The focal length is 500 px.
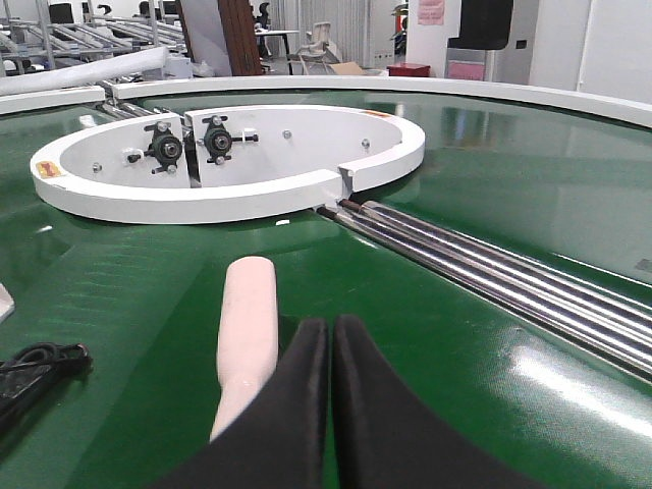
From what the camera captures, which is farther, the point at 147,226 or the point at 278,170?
the point at 278,170

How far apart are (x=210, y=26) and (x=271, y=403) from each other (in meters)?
2.18

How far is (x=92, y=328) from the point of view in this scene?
1.399 feet

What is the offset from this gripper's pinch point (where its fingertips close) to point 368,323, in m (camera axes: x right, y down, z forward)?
(0.034, 0.049, 0.302)

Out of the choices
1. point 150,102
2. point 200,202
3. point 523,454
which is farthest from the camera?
point 150,102

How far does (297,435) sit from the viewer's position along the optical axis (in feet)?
0.23

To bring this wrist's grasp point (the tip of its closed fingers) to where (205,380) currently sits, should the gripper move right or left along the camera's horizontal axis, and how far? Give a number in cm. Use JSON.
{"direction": "left", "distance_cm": 8.8}

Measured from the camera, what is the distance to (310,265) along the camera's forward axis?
1.708 ft

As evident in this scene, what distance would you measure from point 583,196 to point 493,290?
31.2cm

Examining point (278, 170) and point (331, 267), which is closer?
point (331, 267)

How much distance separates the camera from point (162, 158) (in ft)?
3.36

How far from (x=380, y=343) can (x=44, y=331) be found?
0.28m

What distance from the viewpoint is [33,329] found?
0.43 metres

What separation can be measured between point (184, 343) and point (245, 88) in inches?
52.68

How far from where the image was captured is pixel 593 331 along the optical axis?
0.41m

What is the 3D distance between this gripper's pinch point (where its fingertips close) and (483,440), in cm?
23.4

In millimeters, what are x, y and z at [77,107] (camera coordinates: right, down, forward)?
(-669, -326, 1364)

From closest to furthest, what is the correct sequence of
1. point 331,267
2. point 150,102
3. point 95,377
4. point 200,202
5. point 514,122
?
point 95,377 → point 331,267 → point 200,202 → point 514,122 → point 150,102

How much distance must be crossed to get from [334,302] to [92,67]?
173.2cm

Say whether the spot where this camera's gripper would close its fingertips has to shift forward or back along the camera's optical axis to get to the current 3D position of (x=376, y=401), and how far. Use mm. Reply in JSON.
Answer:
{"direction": "back", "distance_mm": 40}

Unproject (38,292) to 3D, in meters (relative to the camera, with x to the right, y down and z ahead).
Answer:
(-0.272, 0.061, 0.479)

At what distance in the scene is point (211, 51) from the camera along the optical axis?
6.918 ft

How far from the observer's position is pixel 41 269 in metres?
0.52

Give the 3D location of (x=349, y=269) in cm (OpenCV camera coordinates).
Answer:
(2.3, 4.1, 51.0)

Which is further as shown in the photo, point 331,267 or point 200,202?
point 200,202

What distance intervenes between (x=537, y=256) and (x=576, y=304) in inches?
3.79

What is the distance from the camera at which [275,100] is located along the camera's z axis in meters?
1.47
